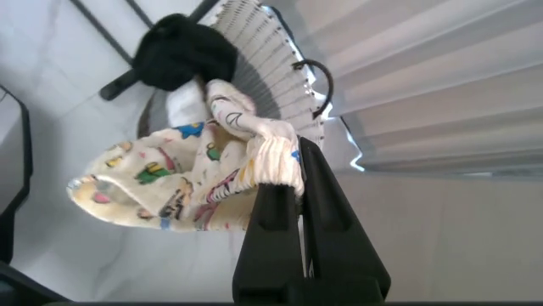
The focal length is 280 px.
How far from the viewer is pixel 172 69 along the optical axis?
0.482 metres

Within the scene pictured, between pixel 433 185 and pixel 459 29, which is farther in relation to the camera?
pixel 433 185

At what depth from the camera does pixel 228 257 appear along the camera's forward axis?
1011 mm

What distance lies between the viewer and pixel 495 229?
0.856 meters

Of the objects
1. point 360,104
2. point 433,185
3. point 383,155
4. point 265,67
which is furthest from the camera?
point 383,155

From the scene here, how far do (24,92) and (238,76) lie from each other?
1.800ft

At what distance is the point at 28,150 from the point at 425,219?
1.249 metres

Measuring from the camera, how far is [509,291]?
740 mm

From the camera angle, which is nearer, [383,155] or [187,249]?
[187,249]

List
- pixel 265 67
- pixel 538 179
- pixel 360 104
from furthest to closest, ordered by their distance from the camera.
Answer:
pixel 360 104, pixel 538 179, pixel 265 67

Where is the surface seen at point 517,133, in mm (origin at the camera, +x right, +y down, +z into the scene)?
(1049, -86, 1141)

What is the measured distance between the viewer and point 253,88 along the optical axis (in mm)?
830

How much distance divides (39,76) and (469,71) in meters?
1.400

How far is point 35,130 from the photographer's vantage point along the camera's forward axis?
2.258ft

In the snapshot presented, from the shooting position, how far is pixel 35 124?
0.689 meters

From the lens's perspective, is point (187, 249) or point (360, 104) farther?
point (360, 104)

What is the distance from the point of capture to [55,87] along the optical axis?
72.5 centimetres

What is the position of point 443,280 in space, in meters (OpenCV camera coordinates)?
(0.541, 0.391, 0.840)

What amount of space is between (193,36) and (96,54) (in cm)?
53.1

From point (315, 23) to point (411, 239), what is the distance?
984 mm

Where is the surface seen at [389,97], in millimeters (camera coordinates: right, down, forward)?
(560, -264, 1272)

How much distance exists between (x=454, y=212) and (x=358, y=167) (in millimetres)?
723

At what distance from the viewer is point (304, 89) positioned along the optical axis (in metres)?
0.708
